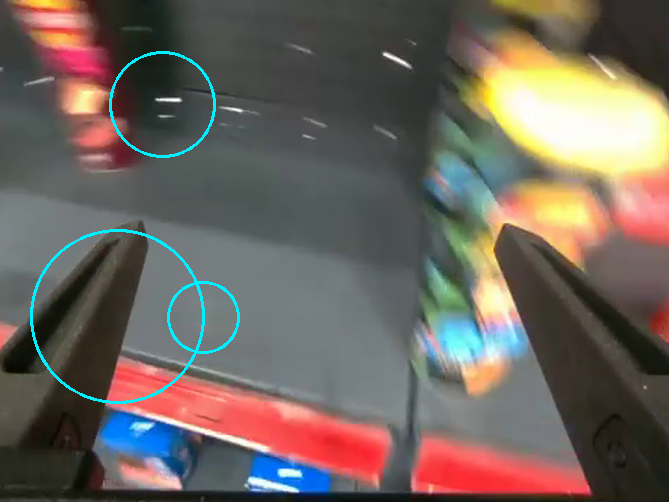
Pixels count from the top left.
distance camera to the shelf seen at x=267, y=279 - 37.9cm.
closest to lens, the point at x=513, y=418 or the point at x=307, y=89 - The point at x=513, y=418.
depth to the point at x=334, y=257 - 40.2cm.
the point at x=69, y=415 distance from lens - 7.4cm.
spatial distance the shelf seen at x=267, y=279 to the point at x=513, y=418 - 20.6cm.
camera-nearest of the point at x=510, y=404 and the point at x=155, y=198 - The point at x=510, y=404.
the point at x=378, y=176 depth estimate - 48.6cm.
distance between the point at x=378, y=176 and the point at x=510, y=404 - 25.8cm.
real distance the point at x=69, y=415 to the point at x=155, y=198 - 39.7cm.
